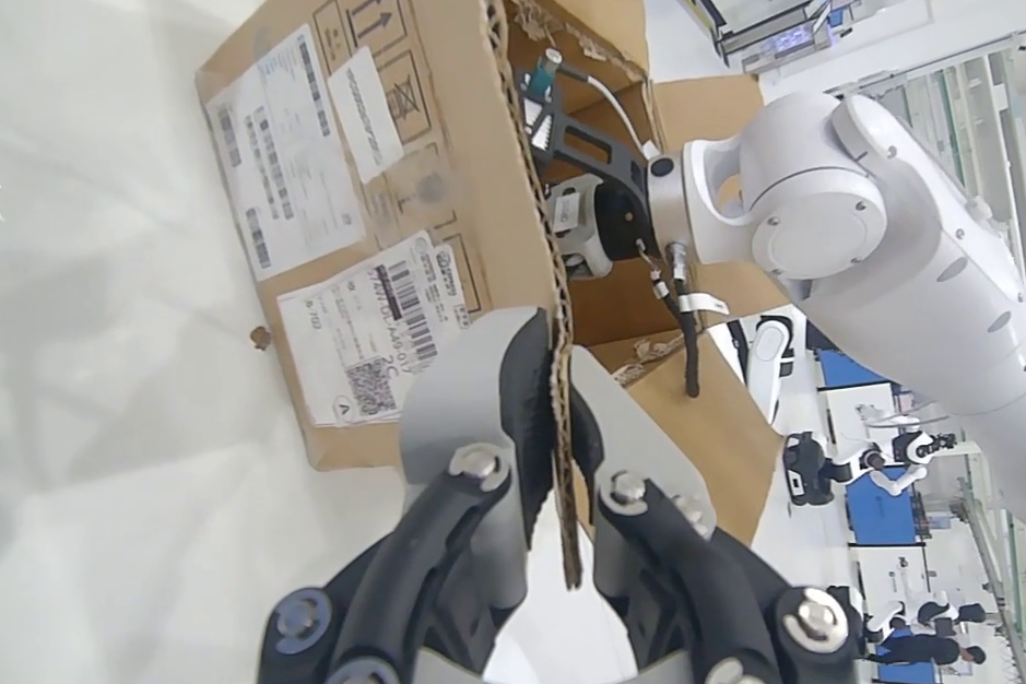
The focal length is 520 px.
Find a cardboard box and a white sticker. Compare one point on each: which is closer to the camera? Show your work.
Cardboard box: pixel (361, 105), depth ≈ 21.5 cm
White sticker: pixel (293, 193), depth ≈ 25.1 cm
Comparison: 21.5 < 25.1
Closer: cardboard box
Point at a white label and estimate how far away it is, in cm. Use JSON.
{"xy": [361, 333], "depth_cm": 24.9}
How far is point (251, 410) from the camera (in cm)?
28.1
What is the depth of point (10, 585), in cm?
18.8
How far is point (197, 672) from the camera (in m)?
0.236
